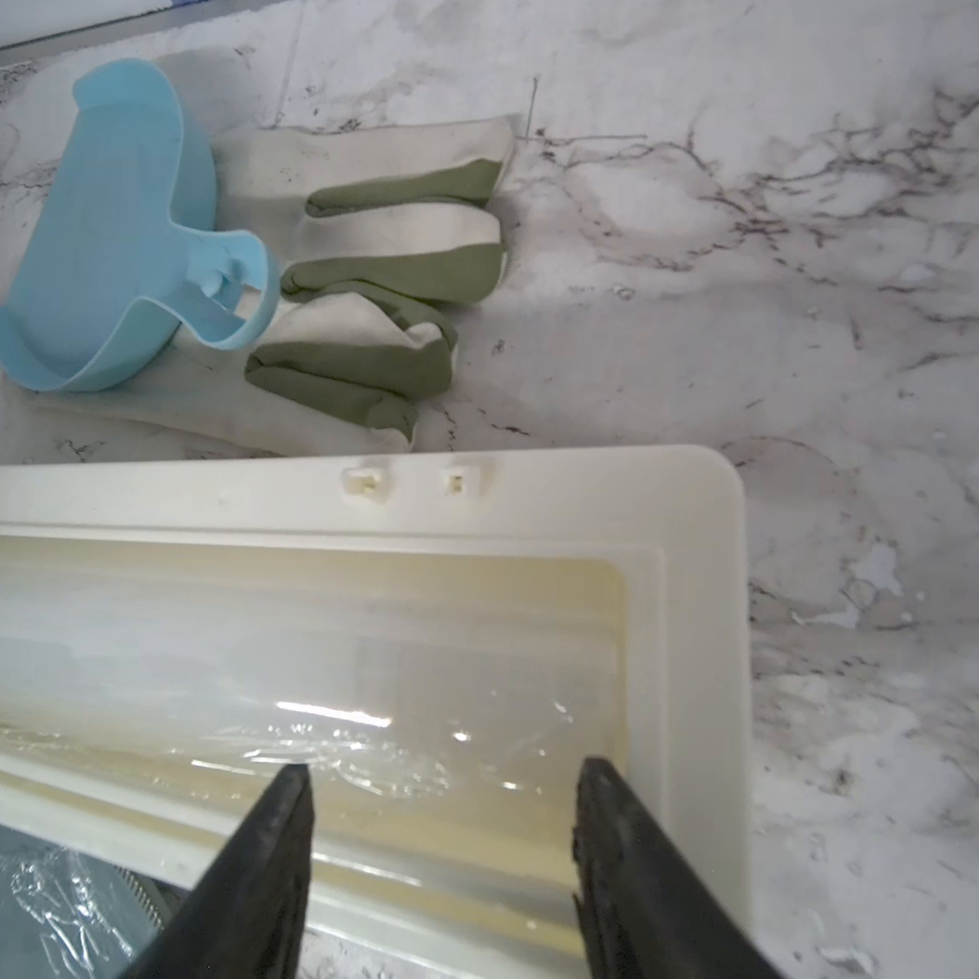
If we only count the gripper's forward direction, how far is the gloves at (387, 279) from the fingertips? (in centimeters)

Roughly 15.2 centimeters

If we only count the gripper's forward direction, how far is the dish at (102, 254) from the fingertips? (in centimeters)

Roughly 22.1 centimeters

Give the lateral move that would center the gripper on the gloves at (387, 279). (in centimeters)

Left by 1.8 centimeters

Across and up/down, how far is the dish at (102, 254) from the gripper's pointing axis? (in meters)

Left by 0.162 meters, up by 0.063 meters

